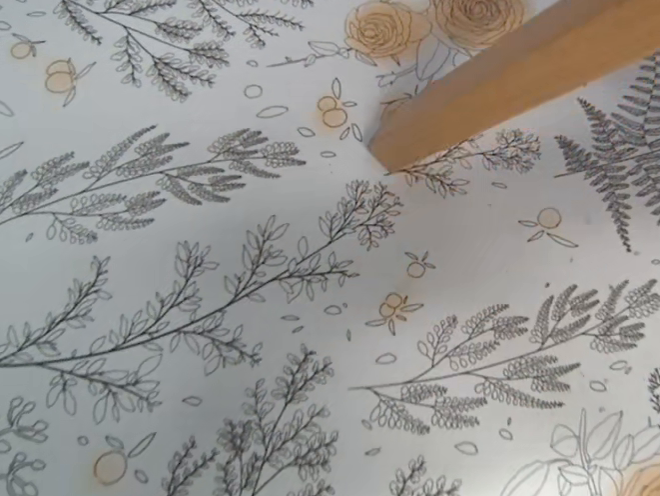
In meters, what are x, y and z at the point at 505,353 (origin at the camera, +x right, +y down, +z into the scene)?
(0.060, 0.033, 0.219)

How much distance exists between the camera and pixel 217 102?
0.261 meters

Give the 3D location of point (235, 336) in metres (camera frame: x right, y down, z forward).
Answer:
(-0.028, 0.027, 0.229)

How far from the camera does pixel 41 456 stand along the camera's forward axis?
0.727 ft

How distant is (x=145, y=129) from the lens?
259 millimetres

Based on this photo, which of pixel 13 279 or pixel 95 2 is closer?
pixel 13 279

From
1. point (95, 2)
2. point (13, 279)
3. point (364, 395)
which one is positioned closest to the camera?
point (364, 395)

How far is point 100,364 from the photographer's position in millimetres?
230

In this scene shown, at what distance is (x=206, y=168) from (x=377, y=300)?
0.077m

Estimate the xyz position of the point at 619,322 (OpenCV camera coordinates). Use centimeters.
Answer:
(10.1, 2.4, 21.8)

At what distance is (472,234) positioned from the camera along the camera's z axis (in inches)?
9.20

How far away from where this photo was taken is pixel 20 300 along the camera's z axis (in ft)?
0.787

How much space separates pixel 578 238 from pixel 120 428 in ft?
0.527

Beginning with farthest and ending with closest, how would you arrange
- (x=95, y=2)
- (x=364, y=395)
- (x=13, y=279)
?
(x=95, y=2) > (x=13, y=279) > (x=364, y=395)

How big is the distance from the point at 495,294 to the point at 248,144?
0.103 meters

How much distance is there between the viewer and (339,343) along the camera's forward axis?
225mm

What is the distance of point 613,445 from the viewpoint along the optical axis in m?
0.205

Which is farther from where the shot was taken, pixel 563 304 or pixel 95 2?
pixel 95 2

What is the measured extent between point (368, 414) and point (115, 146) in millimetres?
128

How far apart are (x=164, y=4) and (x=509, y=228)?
0.520 ft

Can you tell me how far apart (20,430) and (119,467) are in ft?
0.105

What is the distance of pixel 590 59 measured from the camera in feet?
0.533
